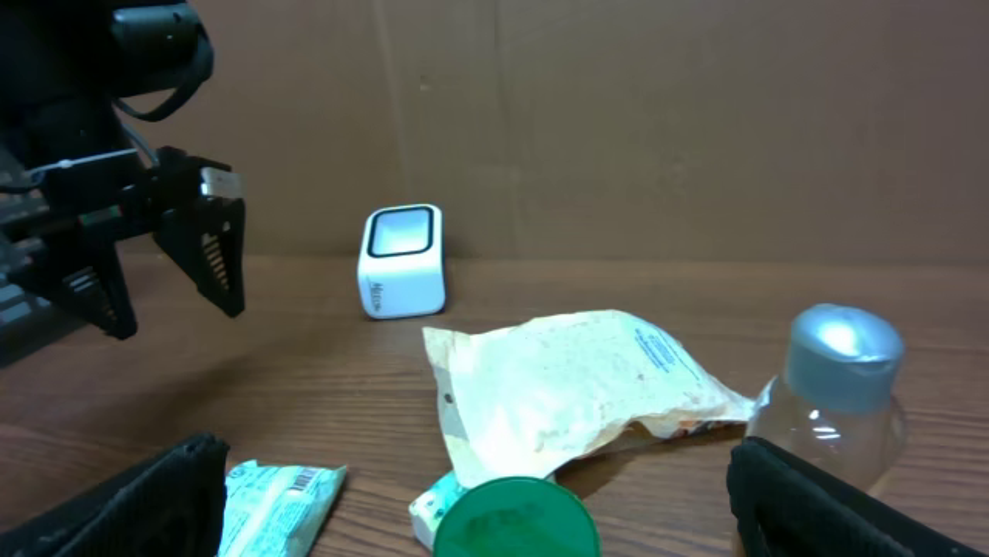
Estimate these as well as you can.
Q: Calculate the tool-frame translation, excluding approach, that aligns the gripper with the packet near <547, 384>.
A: right by 3.7 cm, down by 13.4 cm
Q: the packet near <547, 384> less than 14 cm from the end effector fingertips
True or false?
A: false
